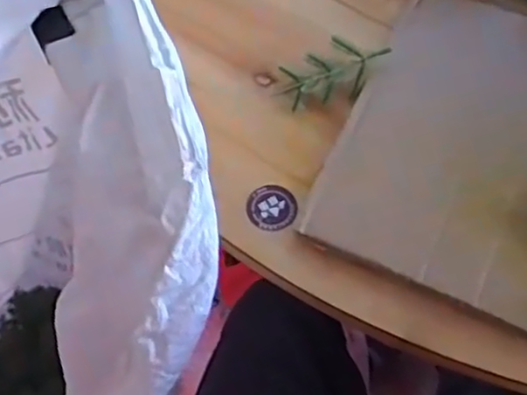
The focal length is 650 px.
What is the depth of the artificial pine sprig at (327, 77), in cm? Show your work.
Edges: (277, 69), (390, 50)
Actual size ≈ 8.6 cm
Apparent size = sqrt((390 - 277)^2 + (69 - 50)^2) = 115 px
Depth = focal length * actual size / apparent size = 650 * 8.6 / 115 = 48.6 cm
